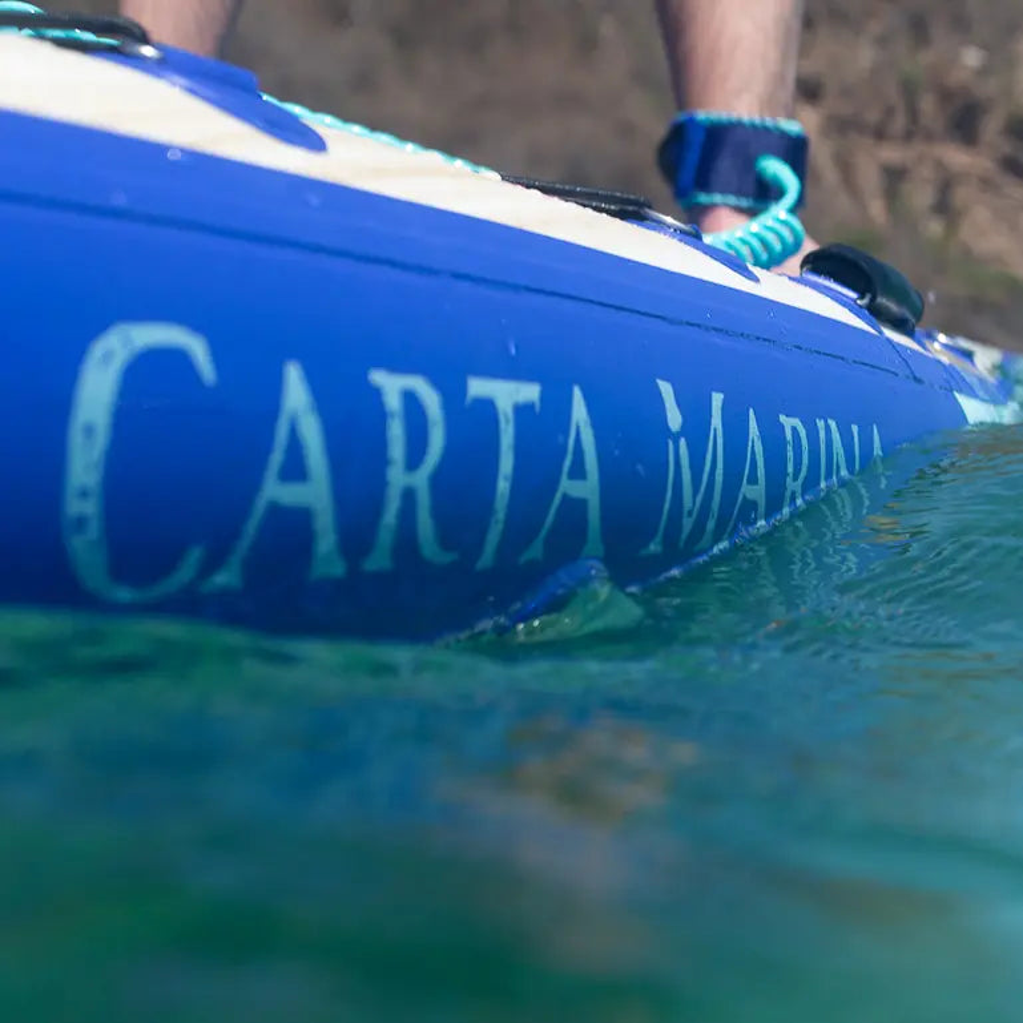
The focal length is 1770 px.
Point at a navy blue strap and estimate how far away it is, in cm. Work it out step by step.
Position in the image: (729, 158)
Edge pixels: (660, 162), (808, 152)
Apparent size = √((808 - 660)² + (162 - 152)²) = 148 px
Real size ≈ 10.5 cm
Depth = focal length · real size / apparent size = 1770 · 10.5 / 148 = 125.6 cm
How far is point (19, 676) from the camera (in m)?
0.669
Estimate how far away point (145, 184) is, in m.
0.702
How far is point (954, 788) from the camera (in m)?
0.660
